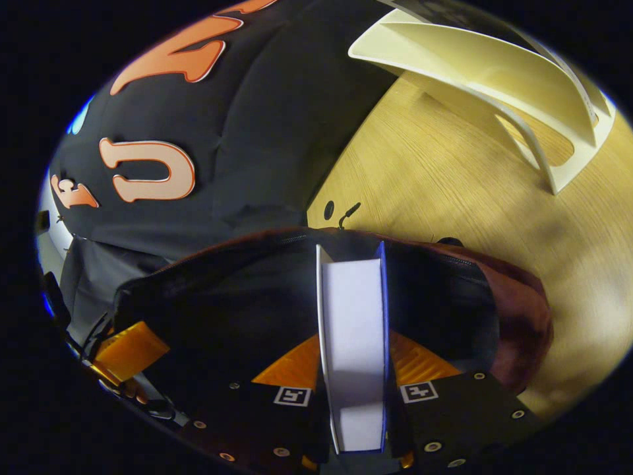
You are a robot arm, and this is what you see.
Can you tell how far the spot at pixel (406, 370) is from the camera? 0.076 m
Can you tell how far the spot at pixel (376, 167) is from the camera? 0.387 m
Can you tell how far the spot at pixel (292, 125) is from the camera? 0.402 m
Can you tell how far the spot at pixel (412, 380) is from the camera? 0.067 m
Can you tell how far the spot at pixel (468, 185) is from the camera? 0.201 m
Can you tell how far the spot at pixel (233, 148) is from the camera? 0.422 m
